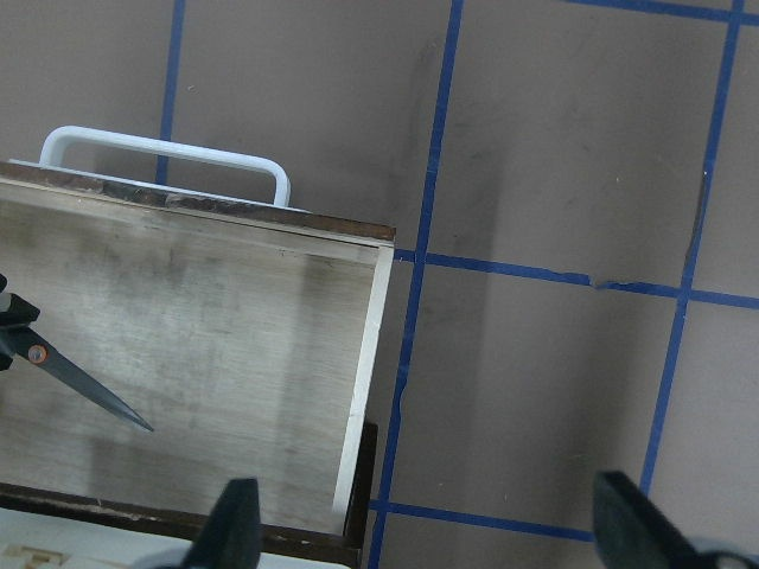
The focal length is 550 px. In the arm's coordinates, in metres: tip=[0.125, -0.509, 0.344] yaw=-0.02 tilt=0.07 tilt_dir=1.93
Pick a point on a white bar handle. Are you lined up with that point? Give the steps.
White bar handle: pixel (62, 136)
Where the gripper would land: (409, 336)
Offset right in the image ≈ -0.226 m
Offset up in the image ≈ 0.155 m
Image right, in the arm's axes = (cos(yaw), sin(yaw)) = (cos(-0.02), sin(-0.02)) = (1.000, -0.020)
Image up, in the arm's axes = (-sin(yaw), cos(yaw)) = (0.020, 1.000)
Move = offset right * image right + offset up * image up = -0.226 * (1.000, -0.020) + 0.155 * (0.020, 1.000) = (-0.223, 0.160) m
New position = tip + move = (0.125, -0.509) + (-0.223, 0.160) = (-0.098, -0.349) m
Distance to move = sqrt((-0.223)^2 + 0.160^2) = 0.274 m
Lined up (within 0.02 m)? 0.274 >= 0.02, so no
